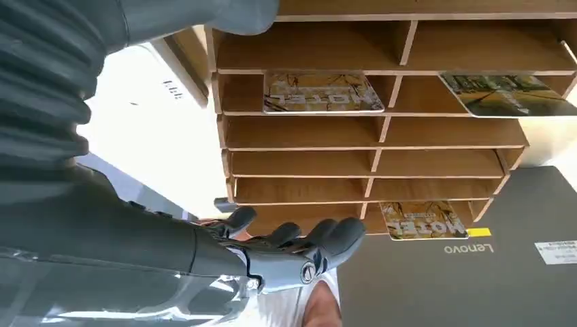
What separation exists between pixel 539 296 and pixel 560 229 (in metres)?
0.108

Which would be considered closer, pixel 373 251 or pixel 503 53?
pixel 503 53

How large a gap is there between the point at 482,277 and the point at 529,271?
0.058m

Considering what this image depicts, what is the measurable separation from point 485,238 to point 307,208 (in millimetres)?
302

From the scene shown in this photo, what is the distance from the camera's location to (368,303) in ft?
1.222

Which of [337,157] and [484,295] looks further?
[484,295]

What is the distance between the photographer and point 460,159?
215mm

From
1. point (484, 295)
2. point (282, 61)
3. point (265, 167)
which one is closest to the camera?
point (282, 61)

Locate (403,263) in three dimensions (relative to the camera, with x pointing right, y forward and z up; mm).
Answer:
(155, 398, -133)

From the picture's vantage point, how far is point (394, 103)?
0.581 ft

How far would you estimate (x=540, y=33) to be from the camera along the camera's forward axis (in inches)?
6.88

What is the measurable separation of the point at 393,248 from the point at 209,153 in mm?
286

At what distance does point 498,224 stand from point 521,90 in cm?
33.7

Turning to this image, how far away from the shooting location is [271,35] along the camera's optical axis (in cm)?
16.8

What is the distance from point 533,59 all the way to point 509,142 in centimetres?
5.4

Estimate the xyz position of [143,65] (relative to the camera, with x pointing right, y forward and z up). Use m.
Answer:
(-0.109, 0.218, 0.074)

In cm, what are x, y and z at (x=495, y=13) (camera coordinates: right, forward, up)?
(9.6, 13.5, 7.1)

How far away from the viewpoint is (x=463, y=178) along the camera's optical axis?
23.2 cm

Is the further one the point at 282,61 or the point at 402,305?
the point at 402,305

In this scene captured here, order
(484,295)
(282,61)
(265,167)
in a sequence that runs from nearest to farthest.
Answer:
(282,61) → (265,167) → (484,295)

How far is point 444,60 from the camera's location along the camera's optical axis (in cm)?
16.2

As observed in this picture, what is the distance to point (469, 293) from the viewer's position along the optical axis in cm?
36.2

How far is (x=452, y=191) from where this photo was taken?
0.746 ft
